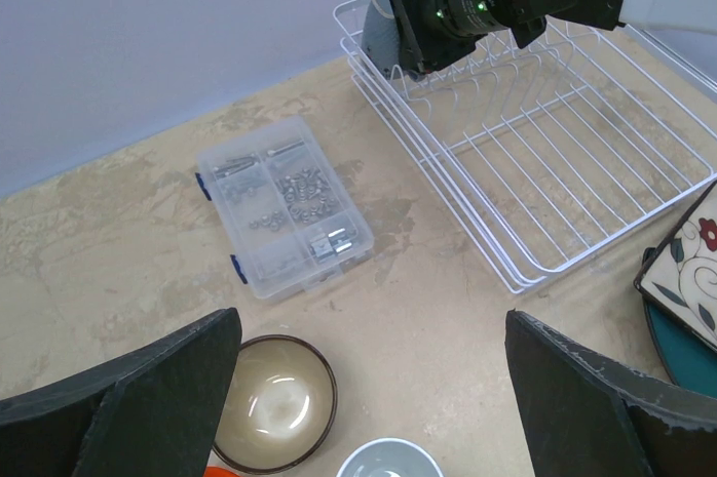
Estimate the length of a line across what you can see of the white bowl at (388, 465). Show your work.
Real size ≈ 6.5 cm
Edges: (343, 464), (436, 464)
Size in the image = 436 - 343 = 93 px
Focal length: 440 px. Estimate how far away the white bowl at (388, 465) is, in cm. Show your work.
Depth = focal length × real size / size in the image = 440 × 6.5 / 93 = 30.8 cm
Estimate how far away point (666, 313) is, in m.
0.415
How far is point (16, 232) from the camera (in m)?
0.506
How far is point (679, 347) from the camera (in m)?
0.402
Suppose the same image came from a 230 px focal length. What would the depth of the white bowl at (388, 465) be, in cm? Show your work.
Depth = focal length × real size / size in the image = 230 × 6.5 / 93 = 16.1 cm
